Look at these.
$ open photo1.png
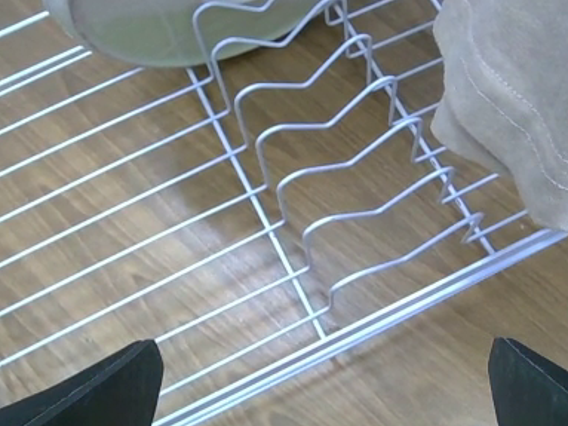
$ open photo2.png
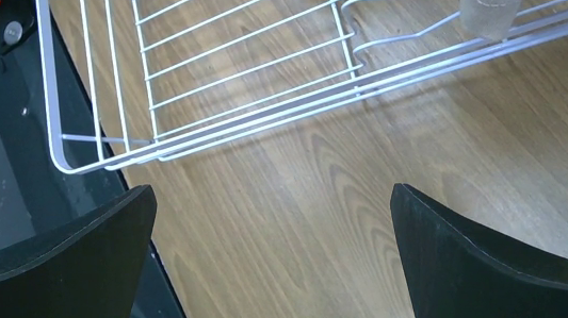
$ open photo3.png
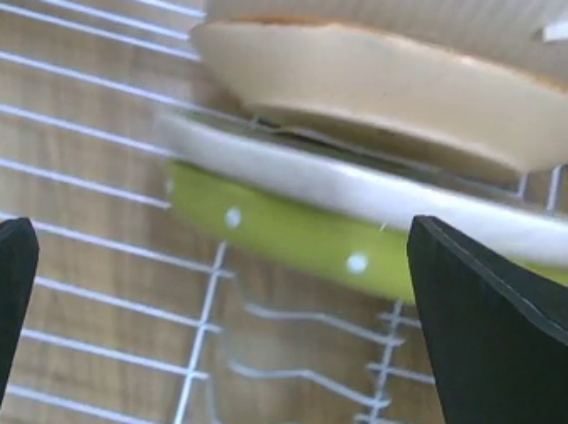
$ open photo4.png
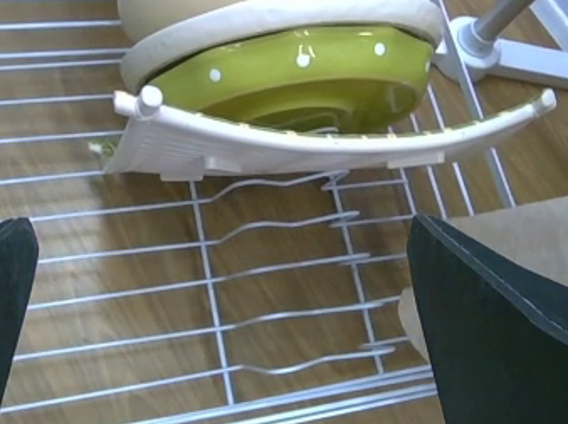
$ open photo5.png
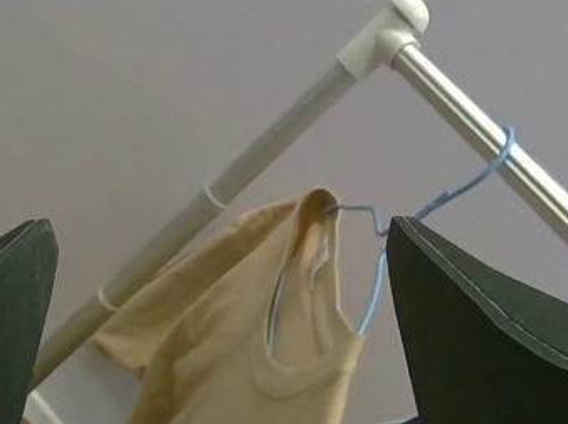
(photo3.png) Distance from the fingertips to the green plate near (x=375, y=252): 88mm.
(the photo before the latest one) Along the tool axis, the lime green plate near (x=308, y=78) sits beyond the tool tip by 173mm.
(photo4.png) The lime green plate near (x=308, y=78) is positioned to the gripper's right.
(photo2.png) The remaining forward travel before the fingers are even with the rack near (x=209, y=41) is 249mm.
